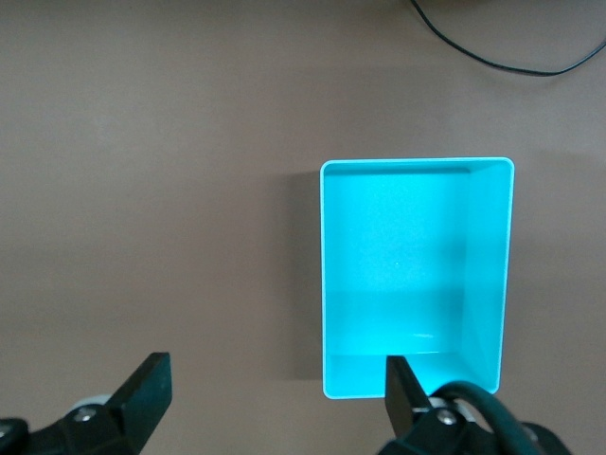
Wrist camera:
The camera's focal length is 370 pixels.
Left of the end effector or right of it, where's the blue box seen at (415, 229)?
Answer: Going by the photo, right.
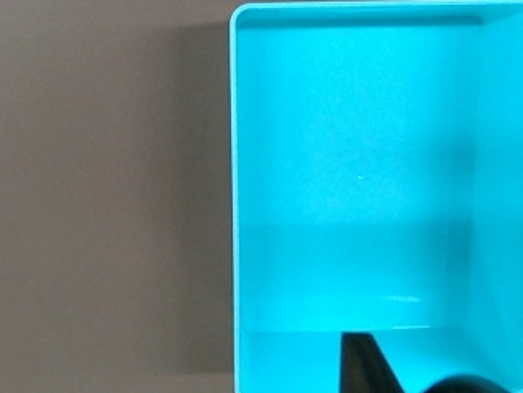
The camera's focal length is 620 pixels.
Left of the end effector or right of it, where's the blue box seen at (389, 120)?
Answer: Going by the photo, right.
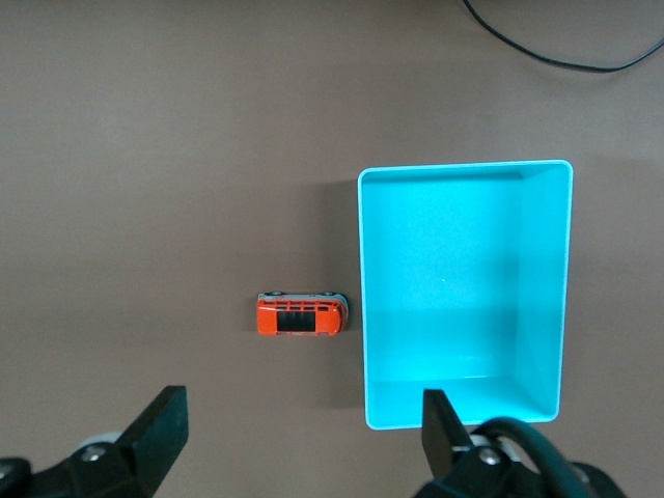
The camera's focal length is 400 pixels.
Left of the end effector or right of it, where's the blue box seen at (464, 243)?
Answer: Going by the photo, right.
